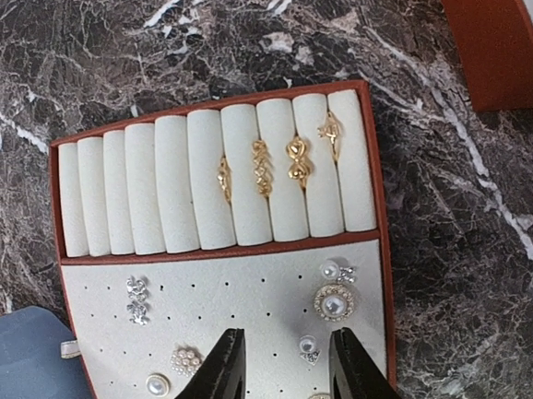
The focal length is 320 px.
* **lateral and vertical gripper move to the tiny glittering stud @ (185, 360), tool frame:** 4cm to the left; 3cm down
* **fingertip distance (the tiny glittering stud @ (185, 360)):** 5cm
